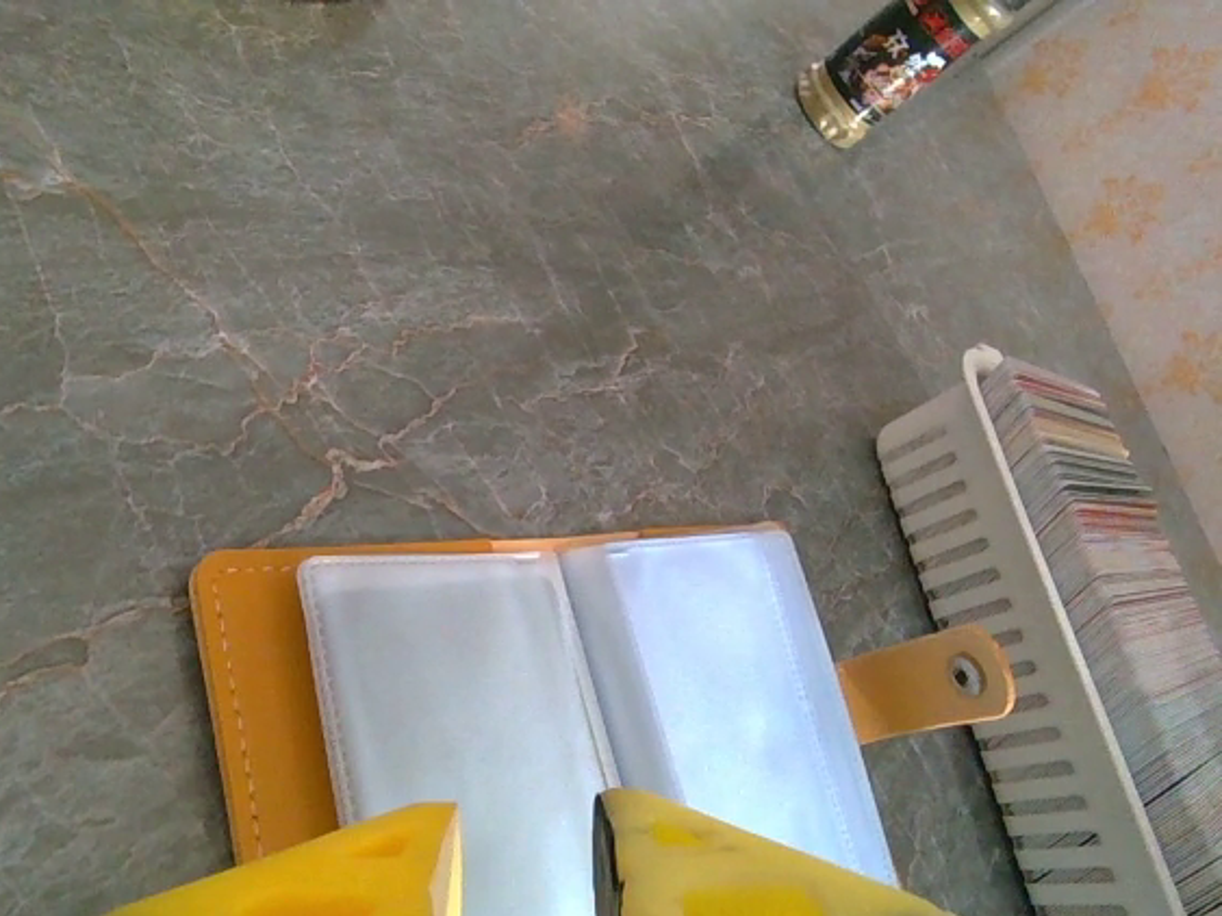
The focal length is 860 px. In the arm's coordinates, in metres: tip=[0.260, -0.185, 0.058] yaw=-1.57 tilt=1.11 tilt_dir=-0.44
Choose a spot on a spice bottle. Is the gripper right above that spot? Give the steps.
Spice bottle: pixel (910, 42)
Where the gripper would land: (320, 876)
Error right in the image ≈ 0.196 m
Error up in the image ≈ 0.322 m
Image right, in the arm's axes = (cos(yaw), sin(yaw)) = (cos(-1.57), sin(-1.57)) = (0.001, -1.000)
Image up, in the arm's axes = (-sin(yaw), cos(yaw)) = (1.000, 0.001)
Move = error right · image right + error up · image up = 0.196 · (0.001, -1.000) + 0.322 · (1.000, 0.001) = (0.322, -0.196) m
Target = tip + move = (0.260, -0.185) + (0.322, -0.196) = (0.582, -0.381) m
Distance to move = √(0.322² + (-0.196)²) = 0.377 m
Lined up (within 0.02 m)? 0.377 ≥ 0.02, so no
